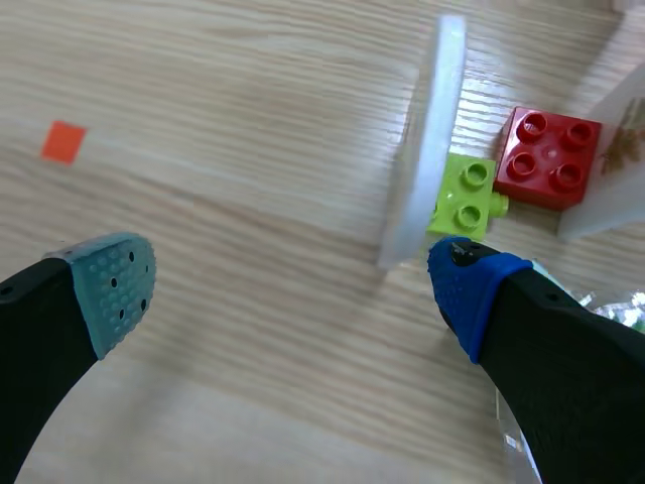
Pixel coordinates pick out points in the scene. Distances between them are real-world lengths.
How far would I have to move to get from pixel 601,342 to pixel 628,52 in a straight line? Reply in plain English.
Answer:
Roughly 17.3 cm in a straight line.
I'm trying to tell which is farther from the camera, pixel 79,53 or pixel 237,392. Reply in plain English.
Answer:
It would be pixel 79,53.
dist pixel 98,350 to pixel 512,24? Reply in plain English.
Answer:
~20.9 cm
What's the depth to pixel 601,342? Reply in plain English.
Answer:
Around 6.5 cm.
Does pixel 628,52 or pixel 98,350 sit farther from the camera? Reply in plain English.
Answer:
Pixel 628,52, it's more distant.
